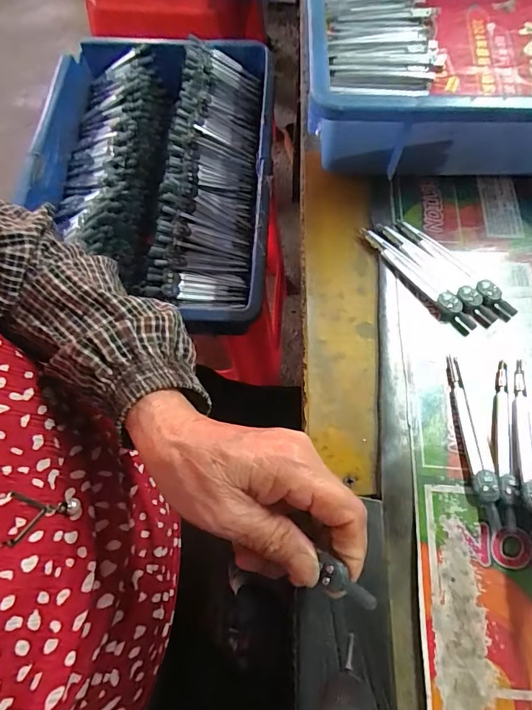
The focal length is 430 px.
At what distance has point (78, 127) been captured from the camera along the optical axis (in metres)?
0.603

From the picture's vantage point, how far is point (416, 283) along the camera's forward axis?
325 millimetres

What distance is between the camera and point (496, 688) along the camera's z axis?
0.232 meters

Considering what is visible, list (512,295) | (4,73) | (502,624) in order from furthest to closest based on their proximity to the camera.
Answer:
(4,73), (512,295), (502,624)

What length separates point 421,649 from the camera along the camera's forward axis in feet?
0.779

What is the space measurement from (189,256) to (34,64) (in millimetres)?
1551

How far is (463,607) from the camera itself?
0.808 feet

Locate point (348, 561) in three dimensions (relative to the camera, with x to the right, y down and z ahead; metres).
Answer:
(0.040, 0.099, 0.206)

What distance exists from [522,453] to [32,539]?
0.974 feet

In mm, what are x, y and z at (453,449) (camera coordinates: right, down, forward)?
(123, 62, 281)

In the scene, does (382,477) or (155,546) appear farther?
(155,546)

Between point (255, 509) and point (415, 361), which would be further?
point (415, 361)

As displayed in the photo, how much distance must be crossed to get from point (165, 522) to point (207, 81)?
540mm

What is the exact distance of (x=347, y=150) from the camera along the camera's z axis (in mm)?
345

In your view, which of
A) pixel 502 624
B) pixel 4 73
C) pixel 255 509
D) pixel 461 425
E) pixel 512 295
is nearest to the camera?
pixel 255 509

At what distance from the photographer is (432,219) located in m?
0.356

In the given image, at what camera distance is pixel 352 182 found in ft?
1.221

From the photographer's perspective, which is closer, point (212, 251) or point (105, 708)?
point (105, 708)

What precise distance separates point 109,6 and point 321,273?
81.9 centimetres

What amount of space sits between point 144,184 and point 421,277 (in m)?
0.388

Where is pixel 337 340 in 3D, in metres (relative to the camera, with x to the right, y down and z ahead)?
(0.053, -0.011, 0.315)

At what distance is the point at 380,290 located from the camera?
0.328 m

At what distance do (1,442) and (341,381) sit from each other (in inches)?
8.36
